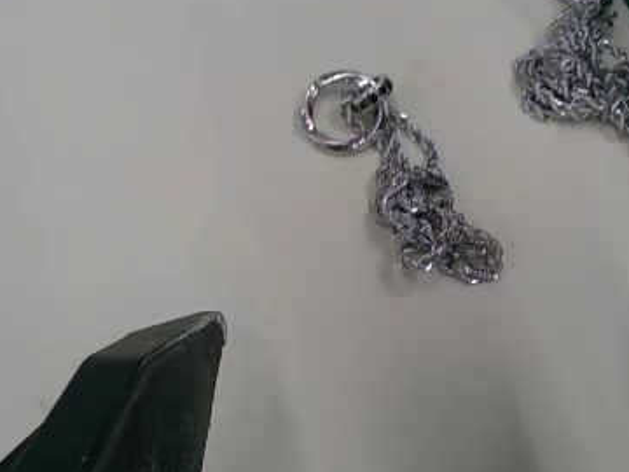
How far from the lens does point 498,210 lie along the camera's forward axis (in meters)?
0.158

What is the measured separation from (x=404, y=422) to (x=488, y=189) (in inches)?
2.34

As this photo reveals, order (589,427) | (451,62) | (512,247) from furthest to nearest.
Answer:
(451,62) > (512,247) > (589,427)

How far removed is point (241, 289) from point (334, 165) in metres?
0.037

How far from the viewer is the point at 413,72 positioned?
0.177m

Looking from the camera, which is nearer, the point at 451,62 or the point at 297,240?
the point at 297,240

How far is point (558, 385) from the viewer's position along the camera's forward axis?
5.40 inches

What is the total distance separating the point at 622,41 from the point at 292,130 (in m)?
0.092

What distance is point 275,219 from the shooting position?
15.7cm

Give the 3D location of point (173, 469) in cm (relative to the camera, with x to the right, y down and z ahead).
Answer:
(-1.6, 2.7, 8.1)

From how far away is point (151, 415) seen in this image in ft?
0.244

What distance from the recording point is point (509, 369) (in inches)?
5.47

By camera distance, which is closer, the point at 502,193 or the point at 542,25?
the point at 502,193

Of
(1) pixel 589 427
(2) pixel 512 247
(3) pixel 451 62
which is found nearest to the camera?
(1) pixel 589 427

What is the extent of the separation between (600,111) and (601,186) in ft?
0.063

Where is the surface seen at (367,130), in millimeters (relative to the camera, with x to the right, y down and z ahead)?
(13, -25, 165)

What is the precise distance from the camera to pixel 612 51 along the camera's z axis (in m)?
0.175

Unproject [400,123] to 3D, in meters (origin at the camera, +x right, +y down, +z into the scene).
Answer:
(0.021, -0.027, 0.168)

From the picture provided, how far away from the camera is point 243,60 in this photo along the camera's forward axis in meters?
0.178

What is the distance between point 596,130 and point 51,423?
0.479 feet

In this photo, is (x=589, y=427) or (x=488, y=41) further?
(x=488, y=41)

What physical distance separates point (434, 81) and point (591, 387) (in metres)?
0.086

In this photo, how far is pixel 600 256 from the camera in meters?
0.152
